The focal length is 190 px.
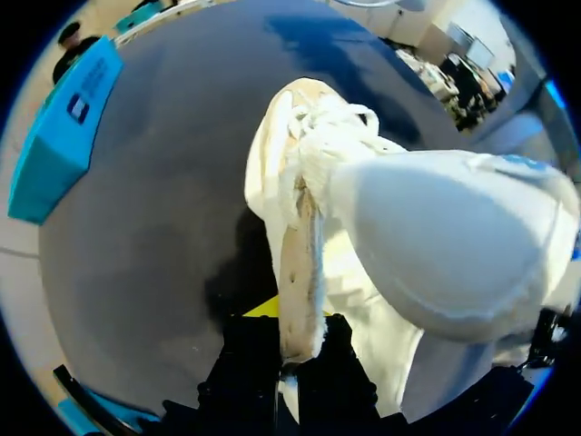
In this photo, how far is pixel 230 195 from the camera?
0.586 ft

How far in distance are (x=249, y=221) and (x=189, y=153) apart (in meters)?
0.107

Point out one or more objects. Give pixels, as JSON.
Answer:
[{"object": "laces", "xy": [319, 136]}]

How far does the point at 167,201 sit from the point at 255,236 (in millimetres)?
105

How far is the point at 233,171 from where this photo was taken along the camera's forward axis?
0.600 feet

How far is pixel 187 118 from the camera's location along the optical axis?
19.2cm

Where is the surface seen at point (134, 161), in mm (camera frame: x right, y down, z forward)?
(-200, -79, 180)

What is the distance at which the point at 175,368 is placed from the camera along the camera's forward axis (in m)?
0.143

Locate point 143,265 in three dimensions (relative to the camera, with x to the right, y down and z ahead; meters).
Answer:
(-0.158, 0.047, 0.162)

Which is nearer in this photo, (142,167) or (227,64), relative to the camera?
(142,167)

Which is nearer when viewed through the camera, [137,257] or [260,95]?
[137,257]

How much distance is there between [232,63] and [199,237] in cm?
26.7

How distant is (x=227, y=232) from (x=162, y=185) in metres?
0.096

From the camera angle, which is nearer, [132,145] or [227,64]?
[132,145]

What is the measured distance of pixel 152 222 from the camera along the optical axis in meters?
0.170

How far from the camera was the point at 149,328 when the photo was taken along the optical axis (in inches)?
5.89

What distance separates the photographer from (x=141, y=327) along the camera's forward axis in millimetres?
149

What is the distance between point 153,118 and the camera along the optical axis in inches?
7.54
